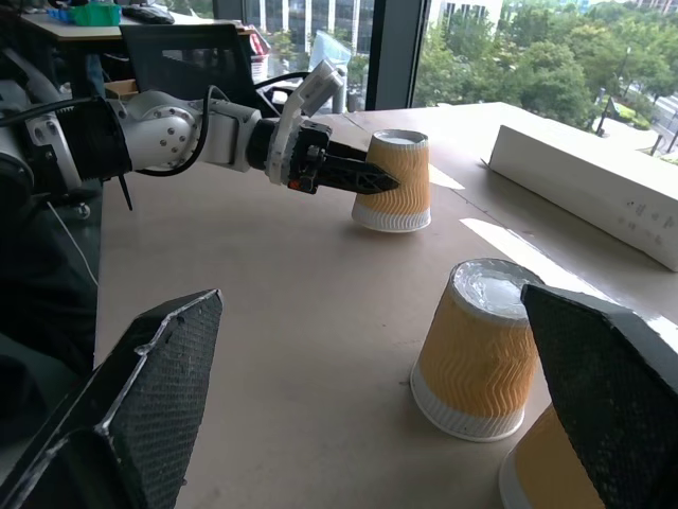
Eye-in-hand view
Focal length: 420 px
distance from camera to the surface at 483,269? Approx. 229 millimeters.
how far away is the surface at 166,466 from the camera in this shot Approx. 68 millimeters.
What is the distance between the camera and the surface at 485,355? Approx. 219 millimeters.
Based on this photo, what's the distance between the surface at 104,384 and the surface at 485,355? Approx. 198 millimeters.
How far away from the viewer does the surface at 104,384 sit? Approx. 60 millimeters.
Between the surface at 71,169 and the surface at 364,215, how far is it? Approx. 249 millimeters.
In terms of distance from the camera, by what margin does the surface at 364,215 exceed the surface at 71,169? Approx. 76 millimeters.
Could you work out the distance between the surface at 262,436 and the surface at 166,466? Approx. 176 millimeters.
